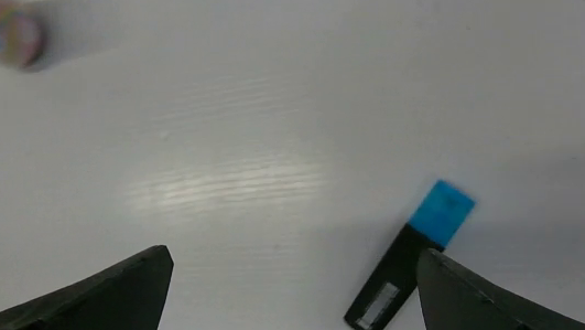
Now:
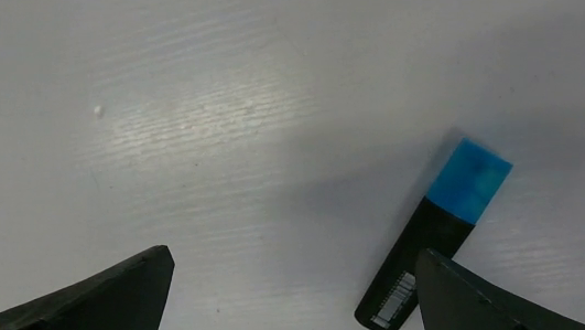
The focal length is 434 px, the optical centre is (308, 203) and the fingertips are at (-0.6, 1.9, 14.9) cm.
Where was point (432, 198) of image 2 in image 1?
[412, 224]
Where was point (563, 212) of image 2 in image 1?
[516, 246]
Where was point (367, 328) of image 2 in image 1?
out of view
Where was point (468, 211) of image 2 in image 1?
[440, 236]
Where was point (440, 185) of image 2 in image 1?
[419, 215]
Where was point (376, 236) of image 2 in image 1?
[365, 253]
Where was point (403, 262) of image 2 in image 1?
[386, 273]
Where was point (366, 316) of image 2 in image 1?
[353, 319]
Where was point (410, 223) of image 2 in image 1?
[394, 242]
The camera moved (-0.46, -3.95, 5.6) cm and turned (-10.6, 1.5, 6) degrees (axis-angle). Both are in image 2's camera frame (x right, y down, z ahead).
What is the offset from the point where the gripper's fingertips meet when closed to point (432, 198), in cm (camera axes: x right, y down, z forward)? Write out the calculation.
Same point in image 1: (412, 224)
Lens distortion: small
Corrected for the turn = (412, 224) rotated by (10.6, -1.5, -6) degrees = (398, 133)
Parallax in y = 133 - 198 = -65 px
Pixels from centre = 133 - 203 = -70 px
Depth = (focal length * move down - pixels from centre * move ahead) / parallax = (434 * (-3.95) - (-70) * 5.6) / (-65) = (-1714.3 - (-392)) / (-65) = -1322.3 / (-65) = 20.3 cm
Right of the camera = (x - centre x) * depth / focal length = (432 - 308) * 20.3 / 434 = 5.8 cm
Down from the camera = (y - centre y) * depth / focal length = (198 - 203) * 20.3 / 434 = -0.2 cm
From the fingertips = (right, down, depth) - fingertips = (5.8, -0.2, 20.3) - (-0.6, 1.9, 14.9) = (6.4, -2.1, 5.4) cm
Would the fingertips close on that exact spot? no
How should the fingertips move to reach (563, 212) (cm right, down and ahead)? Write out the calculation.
Same point in image 1: (516, 246)
Lens distortion: small
Corrected for the turn = (516, 246) rotated by (10.6, -1.5, -6) degrees = (502, 144)
Parallax in y = 144 - 212 = -68 px
Pixels from centre = 144 - 203 = -59 px
Depth = (focal length * move down - pixels from centre * move ahead) / parallax = (434 * (-3.95) - (-59) * 5.6) / (-68) = (-1714.3 - (-330.4)) / (-68) = -1383.9 / (-68) = 20.4 cm
Right of the camera ≈ 12.2 cm
Down from the camera ≈ 0.4 cm
From the fingertips = (right, down, depth) - fingertips = (12.2, 0.4, 20.4) - (-0.6, 1.9, 14.9) = (12.8, -1.5, 5.5) cm
Would the fingertips close on that exact spot? no
